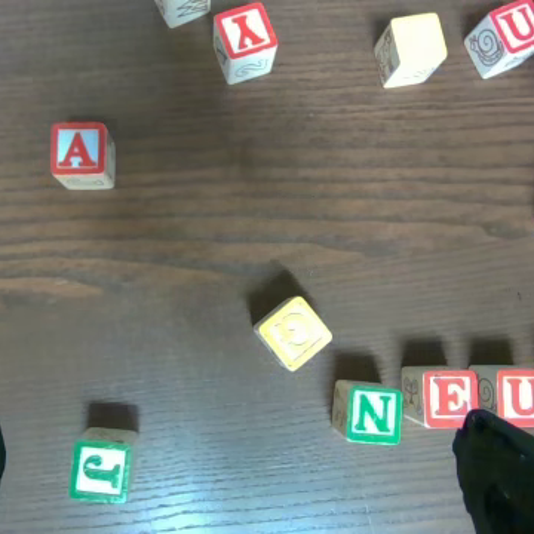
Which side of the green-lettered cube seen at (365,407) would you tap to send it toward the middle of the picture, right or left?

Right.

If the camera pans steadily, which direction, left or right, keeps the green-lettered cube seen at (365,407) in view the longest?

Right.

